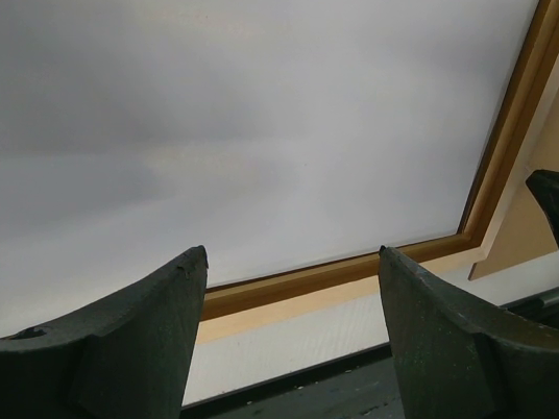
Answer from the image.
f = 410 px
camera-to-spot at pixel column 207, row 339 distance (centimeters): 20
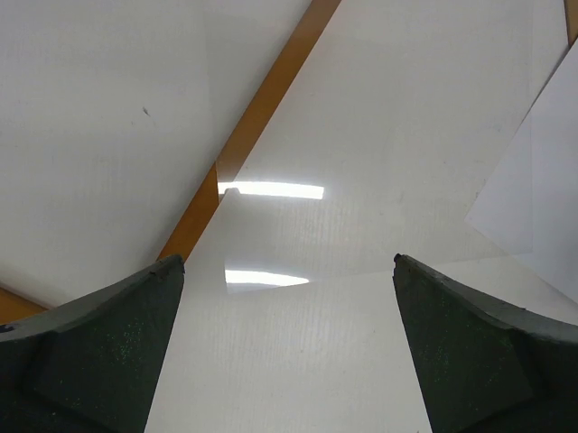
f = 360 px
camera-to-spot at pixel column 424, row 336 distance (centimeters): 12
